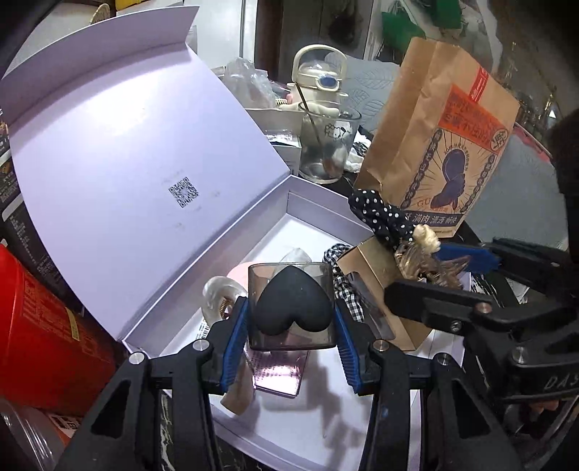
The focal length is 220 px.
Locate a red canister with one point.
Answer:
(40, 337)

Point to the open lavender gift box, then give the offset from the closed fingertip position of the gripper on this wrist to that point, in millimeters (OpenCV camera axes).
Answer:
(326, 203), offset (40, -79, 99)

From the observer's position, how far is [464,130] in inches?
5.67

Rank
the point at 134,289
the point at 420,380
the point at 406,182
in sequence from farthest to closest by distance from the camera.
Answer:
the point at 406,182 → the point at 134,289 → the point at 420,380

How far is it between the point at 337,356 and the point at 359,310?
44mm

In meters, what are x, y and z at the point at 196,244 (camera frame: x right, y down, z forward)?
(-0.068, -0.001, 0.155)

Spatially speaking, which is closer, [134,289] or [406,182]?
[134,289]

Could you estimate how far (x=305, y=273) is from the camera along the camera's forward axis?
10.5 centimetres

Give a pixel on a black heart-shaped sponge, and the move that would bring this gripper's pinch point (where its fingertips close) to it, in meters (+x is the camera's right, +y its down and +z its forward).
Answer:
(294, 308), offset (0.003, -0.007, -0.035)

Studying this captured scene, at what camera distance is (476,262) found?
10.9 cm

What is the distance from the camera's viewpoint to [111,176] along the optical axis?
0.116 m

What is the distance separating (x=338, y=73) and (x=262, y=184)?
271 millimetres

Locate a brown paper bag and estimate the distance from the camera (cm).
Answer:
(445,138), 15.3 cm

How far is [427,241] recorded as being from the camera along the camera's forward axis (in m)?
0.109

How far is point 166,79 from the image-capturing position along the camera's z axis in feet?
0.473

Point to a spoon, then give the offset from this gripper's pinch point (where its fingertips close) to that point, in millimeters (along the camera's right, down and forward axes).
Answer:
(312,121), offset (33, -206, 142)

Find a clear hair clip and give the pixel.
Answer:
[221,294]

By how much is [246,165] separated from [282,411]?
0.213 m

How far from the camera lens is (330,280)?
0.362 ft

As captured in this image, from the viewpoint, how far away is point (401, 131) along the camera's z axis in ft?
0.593

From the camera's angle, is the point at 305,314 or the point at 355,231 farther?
the point at 355,231

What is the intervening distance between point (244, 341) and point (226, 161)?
14.9cm

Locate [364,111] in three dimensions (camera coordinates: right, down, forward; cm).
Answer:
(21.8, -38.2, 52.5)
